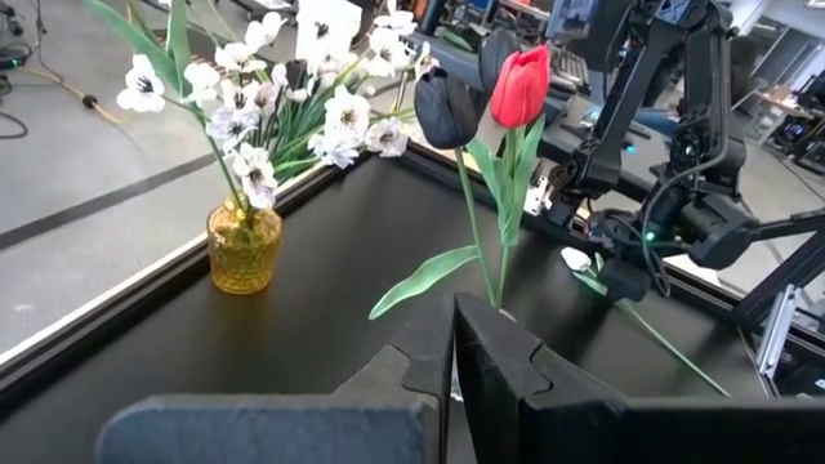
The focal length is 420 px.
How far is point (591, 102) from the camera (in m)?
1.21
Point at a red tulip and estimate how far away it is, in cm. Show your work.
Position in the image: (517, 102)
Endpoints: (510, 128), (529, 51)
Size in pixels = √((529 − 510)² + (128 − 51)²) = 79 px
Actual size ≈ 4.5 cm
Distance = focal length × actual size / size in pixels = 420 × 4.5 / 79 = 23.9 cm
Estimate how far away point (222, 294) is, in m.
0.43
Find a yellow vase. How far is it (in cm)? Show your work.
Position in the image: (245, 233)
Endpoints: (208, 240), (275, 257)
Size in pixels = √((275 − 208)² + (257 − 240)²) = 69 px
Actual size ≈ 6.6 cm
Distance = focal length × actual size / size in pixels = 420 × 6.6 / 69 = 40.2 cm
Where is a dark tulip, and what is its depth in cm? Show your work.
Position in the image: (445, 110)
Endpoints: (428, 72), (460, 145)
Size in pixels = √((460 − 428)² + (145 − 72)²) = 80 px
Actual size ≈ 4.6 cm
Distance = focal length × actual size / size in pixels = 420 × 4.6 / 80 = 24.1 cm
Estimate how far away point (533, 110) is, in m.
0.25
